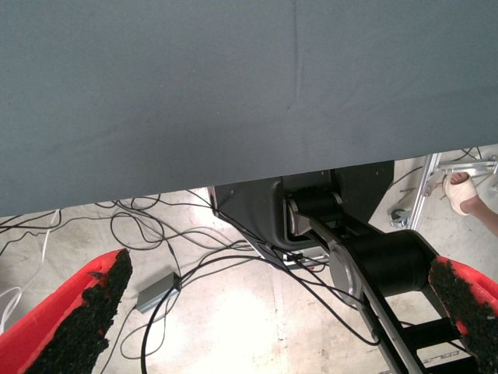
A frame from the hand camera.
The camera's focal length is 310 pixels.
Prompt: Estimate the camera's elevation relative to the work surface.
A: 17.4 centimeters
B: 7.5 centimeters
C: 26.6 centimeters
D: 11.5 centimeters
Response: C: 26.6 centimeters

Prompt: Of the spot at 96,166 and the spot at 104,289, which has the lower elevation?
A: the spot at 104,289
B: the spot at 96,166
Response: B: the spot at 96,166

